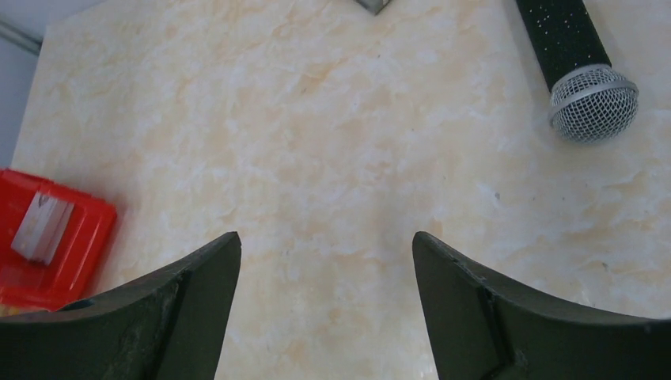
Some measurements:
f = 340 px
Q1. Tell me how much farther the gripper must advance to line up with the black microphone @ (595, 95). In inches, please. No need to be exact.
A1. 4 inches

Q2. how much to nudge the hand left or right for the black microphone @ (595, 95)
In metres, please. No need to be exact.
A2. Right by 0.17 metres

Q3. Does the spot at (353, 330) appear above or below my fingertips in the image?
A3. Below

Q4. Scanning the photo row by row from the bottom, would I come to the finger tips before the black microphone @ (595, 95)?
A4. Yes

